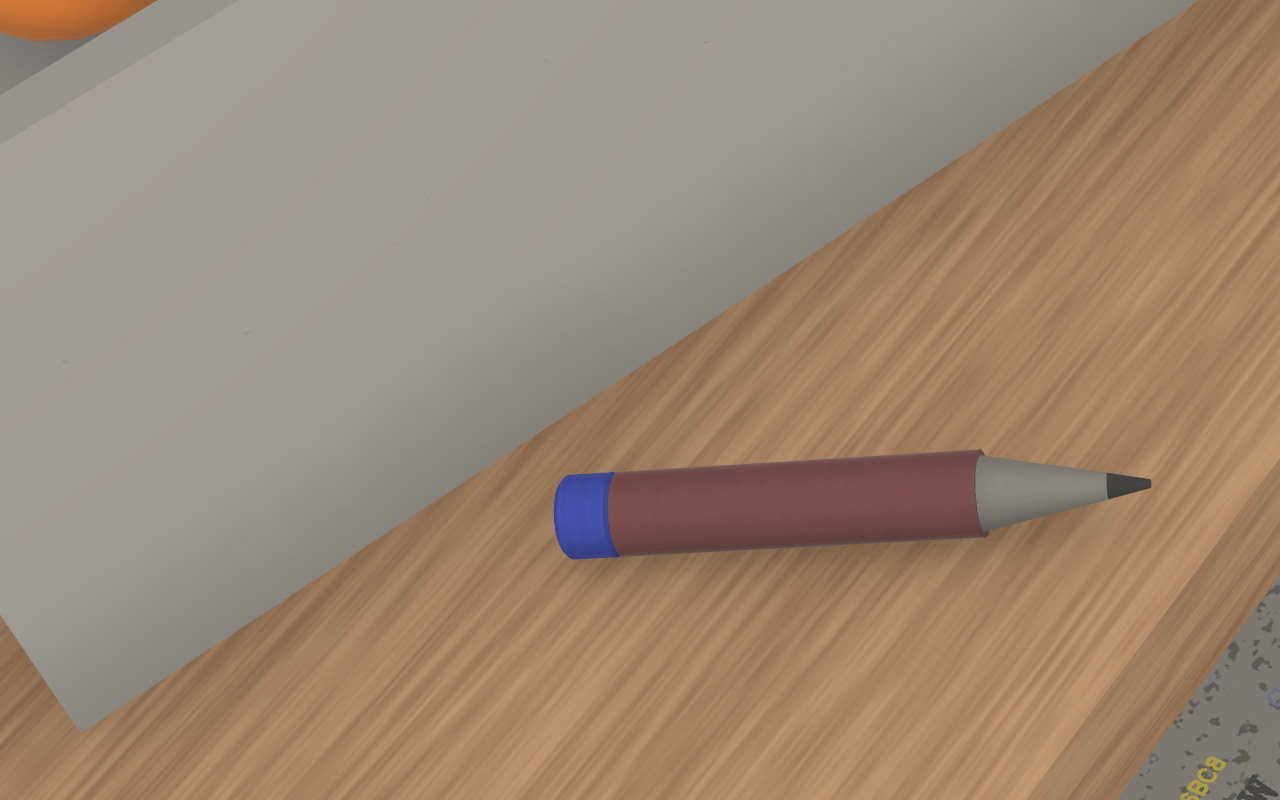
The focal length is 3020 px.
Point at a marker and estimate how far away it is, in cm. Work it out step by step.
Location: (816, 502)
Endpoints: (554, 516), (1151, 484)
Span in the image = sqrt((1151 - 554)^2 + (516 - 484)^2) = 598 px
Physical span: about 10.5 cm
Distance = focal length * physical span / span in the image = 3020 * 10.5 / 598 = 53.0 cm
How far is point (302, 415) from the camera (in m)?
0.54
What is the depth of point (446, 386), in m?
0.55
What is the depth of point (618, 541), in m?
0.54
